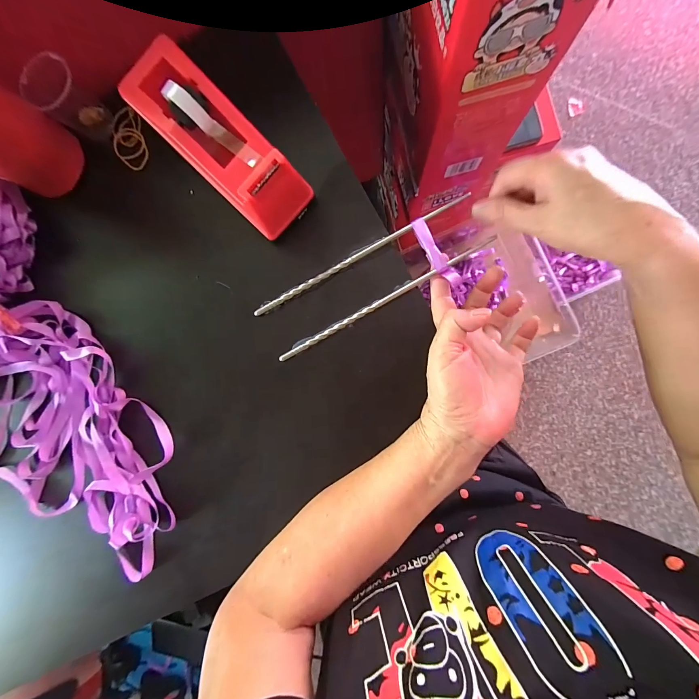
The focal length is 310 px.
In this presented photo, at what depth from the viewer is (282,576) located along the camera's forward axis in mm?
236

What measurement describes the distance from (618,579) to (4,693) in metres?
1.04

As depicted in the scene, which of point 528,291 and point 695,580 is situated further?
point 528,291

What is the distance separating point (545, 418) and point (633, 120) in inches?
39.91

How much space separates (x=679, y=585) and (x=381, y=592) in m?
0.19

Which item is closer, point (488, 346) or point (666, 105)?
point (488, 346)

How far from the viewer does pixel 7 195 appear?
309 millimetres

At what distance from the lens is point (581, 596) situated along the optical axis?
184 mm

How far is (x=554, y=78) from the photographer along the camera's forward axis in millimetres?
1051

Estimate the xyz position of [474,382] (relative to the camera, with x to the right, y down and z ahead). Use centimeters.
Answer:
(9.4, 2.4, 23.3)

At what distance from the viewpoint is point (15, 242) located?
0.31 m

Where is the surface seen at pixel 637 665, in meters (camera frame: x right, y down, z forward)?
(0.143, 0.156, 0.154)

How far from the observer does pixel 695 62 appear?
1001 millimetres

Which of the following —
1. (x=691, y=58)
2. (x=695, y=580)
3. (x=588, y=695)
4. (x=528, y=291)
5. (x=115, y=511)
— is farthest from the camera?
(x=691, y=58)

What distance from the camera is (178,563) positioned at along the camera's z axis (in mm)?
317

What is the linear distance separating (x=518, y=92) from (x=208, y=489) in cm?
49.0

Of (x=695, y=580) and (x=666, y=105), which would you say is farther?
(x=666, y=105)

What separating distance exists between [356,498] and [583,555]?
0.16 m

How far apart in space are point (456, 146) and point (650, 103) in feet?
3.98

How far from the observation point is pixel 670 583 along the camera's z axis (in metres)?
0.19

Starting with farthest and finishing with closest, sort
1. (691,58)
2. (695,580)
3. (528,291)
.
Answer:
1. (691,58)
2. (528,291)
3. (695,580)

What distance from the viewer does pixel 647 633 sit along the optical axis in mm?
159

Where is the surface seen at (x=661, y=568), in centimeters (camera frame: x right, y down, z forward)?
(20.3, 14.2, 20.2)
